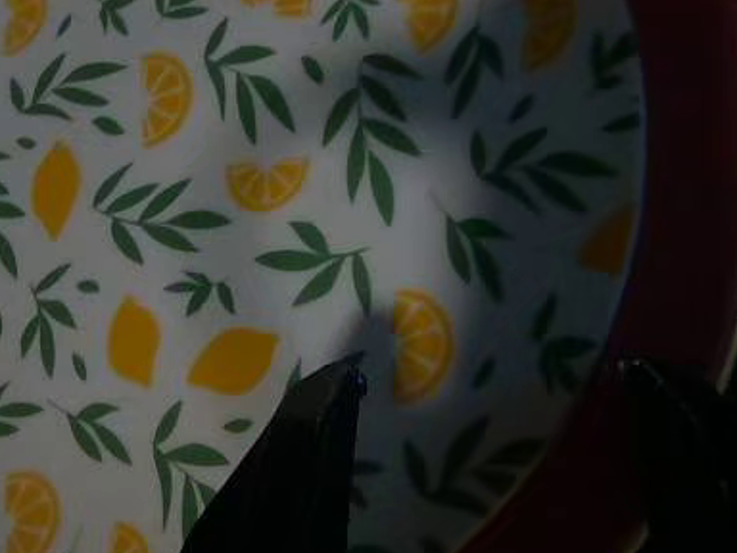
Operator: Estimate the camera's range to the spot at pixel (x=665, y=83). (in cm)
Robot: 11.6 cm.
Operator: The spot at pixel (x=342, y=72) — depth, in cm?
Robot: 14.9 cm.
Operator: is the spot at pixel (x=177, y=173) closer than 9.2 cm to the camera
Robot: No.
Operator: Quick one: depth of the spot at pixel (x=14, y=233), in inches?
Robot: 6.7 in.
